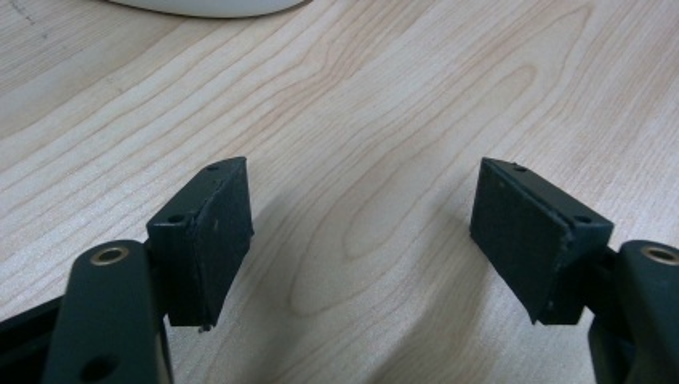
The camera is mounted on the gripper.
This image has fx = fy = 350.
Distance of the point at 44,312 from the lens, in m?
0.061

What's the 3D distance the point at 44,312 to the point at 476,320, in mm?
96

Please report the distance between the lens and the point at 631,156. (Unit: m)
0.117

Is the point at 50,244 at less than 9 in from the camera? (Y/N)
Y

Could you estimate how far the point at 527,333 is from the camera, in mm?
93

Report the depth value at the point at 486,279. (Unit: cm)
9.9

